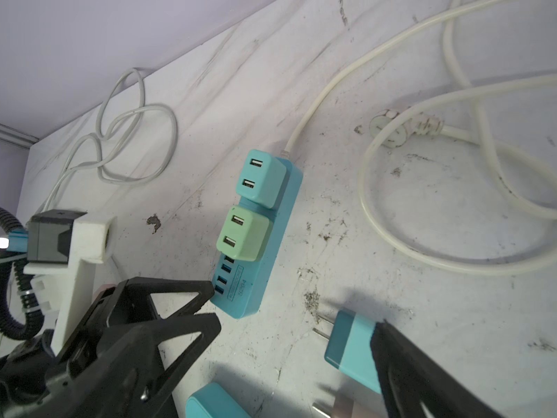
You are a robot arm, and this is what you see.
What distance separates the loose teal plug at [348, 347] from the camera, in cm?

19.4 centimetres

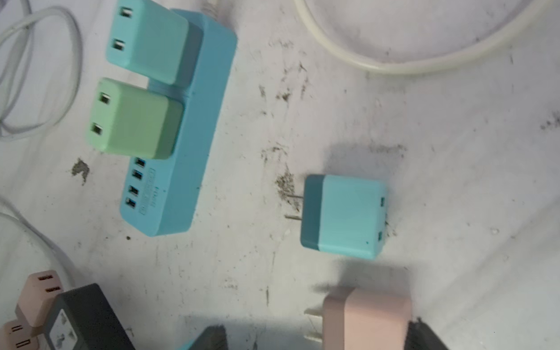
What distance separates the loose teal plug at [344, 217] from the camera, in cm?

16.3 centimetres

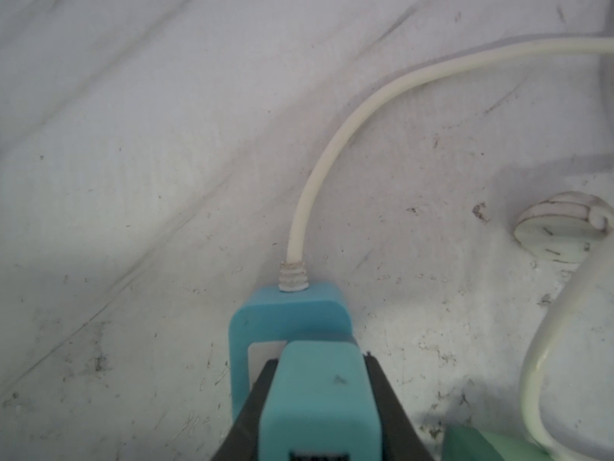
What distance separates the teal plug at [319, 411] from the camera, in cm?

6.2 centimetres

